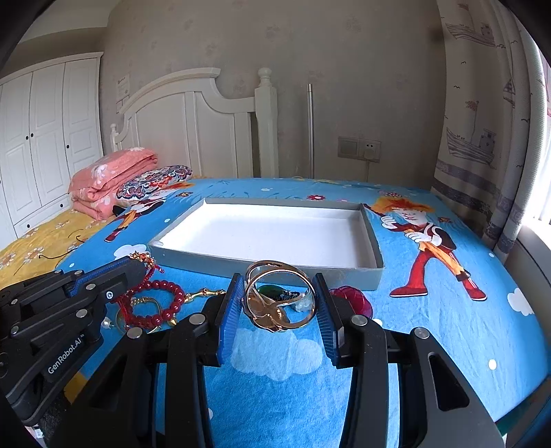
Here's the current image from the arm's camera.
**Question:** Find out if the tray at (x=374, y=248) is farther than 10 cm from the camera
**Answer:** Yes

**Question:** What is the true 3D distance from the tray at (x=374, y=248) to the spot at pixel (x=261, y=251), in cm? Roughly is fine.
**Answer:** 15 cm

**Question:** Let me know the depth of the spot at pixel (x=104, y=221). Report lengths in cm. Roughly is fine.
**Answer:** 83 cm

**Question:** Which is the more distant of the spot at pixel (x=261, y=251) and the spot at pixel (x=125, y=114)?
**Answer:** The spot at pixel (x=125, y=114)

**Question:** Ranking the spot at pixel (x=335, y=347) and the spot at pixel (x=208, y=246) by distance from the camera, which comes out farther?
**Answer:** The spot at pixel (x=208, y=246)

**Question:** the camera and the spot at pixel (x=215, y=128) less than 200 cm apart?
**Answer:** Yes

